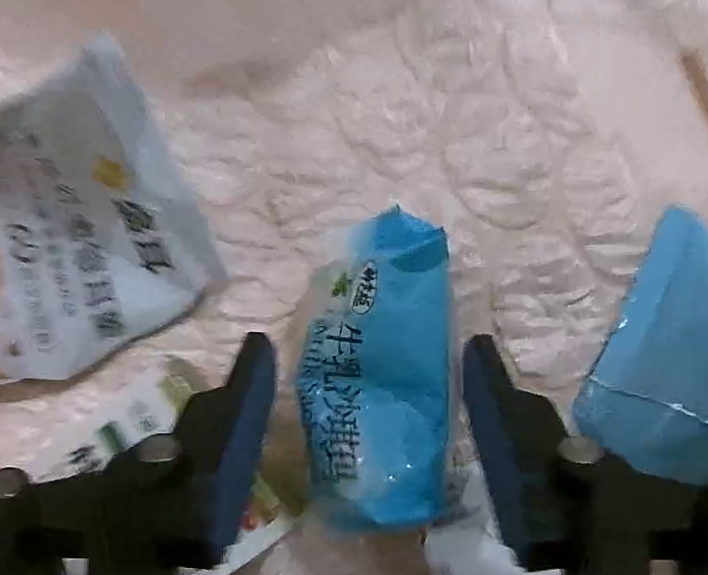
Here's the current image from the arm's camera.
depth check: the surface at (386, 7) vs the surface at (331, 388), which is farther
a: the surface at (386, 7)
b: the surface at (331, 388)
a
Can you tell me whether the surface at (319, 400) or the surface at (203, 459) is closer to the camera?
a: the surface at (203, 459)
b: the surface at (319, 400)
a
Is the distance from the camera to the surface at (145, 90) greater than the distance to the surface at (77, 68)?
a: Yes
b: No
a
For this image, is the surface at (144, 340) less than 0.28 m away from the camera?
a: No
b: Yes
b
What's the distance between the surface at (331, 388) and the surface at (145, 90)?
a: 0.122 m
b: 0.237 m
c: 0.063 m
d: 0.460 m
a
